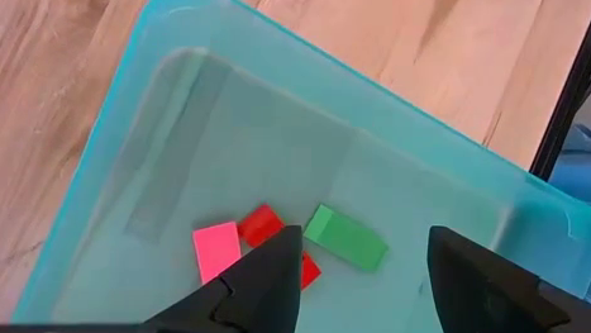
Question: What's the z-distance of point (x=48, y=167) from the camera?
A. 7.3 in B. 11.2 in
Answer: A

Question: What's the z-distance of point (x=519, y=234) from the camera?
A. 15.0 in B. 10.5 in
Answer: B

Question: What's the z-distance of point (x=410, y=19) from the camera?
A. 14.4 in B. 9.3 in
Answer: B

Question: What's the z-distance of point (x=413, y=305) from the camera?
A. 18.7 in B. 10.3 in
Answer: B

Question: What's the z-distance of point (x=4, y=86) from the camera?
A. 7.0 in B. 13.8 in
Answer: A

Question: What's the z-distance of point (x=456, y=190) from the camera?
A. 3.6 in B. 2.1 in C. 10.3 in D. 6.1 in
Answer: C

